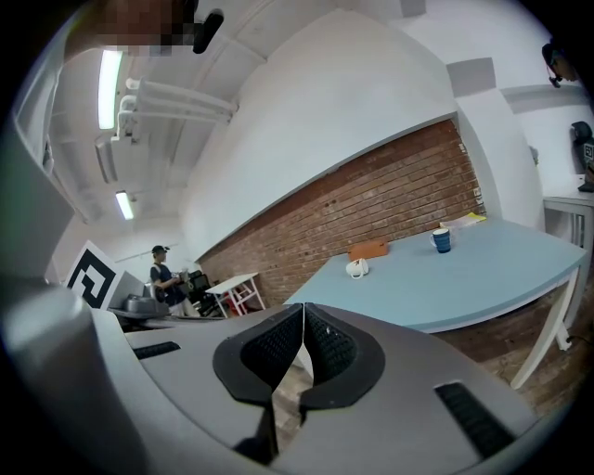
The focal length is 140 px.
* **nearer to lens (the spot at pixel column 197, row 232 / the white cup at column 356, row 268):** the white cup at column 356, row 268
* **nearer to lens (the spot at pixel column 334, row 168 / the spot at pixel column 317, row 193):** the spot at pixel column 334, row 168
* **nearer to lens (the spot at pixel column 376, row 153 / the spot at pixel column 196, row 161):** the spot at pixel column 376, row 153
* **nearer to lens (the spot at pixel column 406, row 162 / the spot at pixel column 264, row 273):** the spot at pixel column 406, row 162
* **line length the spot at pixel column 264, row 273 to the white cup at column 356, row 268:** 1455mm
